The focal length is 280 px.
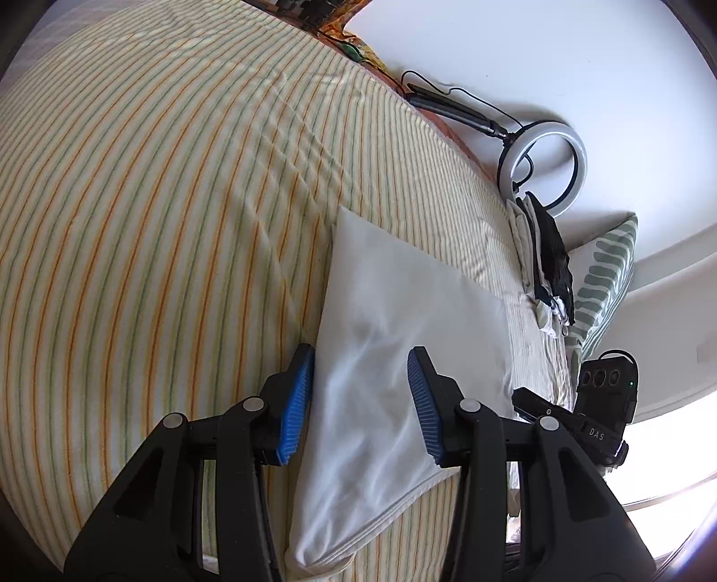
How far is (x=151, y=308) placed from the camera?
8.5 centimetres

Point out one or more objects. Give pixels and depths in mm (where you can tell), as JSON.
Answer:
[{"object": "ring light", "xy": [547, 166]}, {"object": "striped bed sheet", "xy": [156, 201], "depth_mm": 95}, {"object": "white garment", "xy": [403, 340], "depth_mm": 154}, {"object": "green-patterned pillow", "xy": [600, 277]}]

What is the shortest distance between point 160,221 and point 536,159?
666 millimetres

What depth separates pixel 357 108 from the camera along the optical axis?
227 millimetres

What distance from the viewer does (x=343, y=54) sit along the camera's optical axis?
27.9cm

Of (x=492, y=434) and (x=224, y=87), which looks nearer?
(x=492, y=434)

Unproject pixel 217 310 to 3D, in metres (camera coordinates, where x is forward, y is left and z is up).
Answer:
(0.103, 0.059, -0.012)

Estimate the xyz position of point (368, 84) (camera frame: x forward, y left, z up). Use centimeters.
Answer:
(26.6, -1.1, 23.5)

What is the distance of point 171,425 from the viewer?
0.197 feet

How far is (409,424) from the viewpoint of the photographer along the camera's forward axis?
134 mm

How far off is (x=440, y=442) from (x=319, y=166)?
0.165 m

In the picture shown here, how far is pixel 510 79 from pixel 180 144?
1.678 ft

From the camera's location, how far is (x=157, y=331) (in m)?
0.084

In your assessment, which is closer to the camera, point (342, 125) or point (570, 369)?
point (342, 125)

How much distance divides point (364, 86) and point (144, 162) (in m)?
0.258

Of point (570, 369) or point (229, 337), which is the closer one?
point (229, 337)

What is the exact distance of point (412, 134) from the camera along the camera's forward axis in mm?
288

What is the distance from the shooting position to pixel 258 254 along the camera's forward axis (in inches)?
4.84
